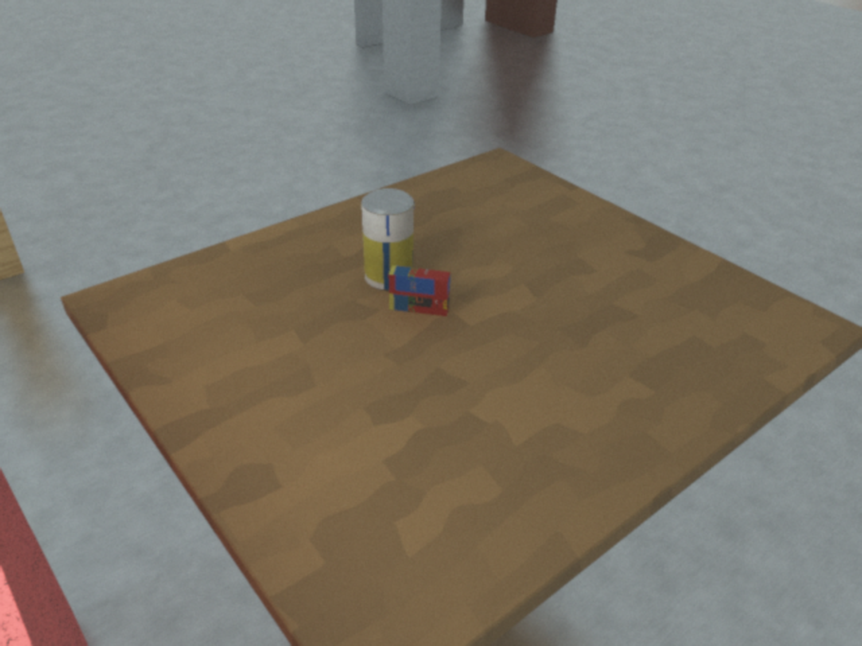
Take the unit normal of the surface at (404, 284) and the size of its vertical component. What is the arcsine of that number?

Approx. 0°

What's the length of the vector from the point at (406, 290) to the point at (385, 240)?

Approx. 0.068 m

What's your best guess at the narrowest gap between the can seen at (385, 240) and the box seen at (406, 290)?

Approx. 0.019 m

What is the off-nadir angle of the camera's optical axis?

Approx. 52°

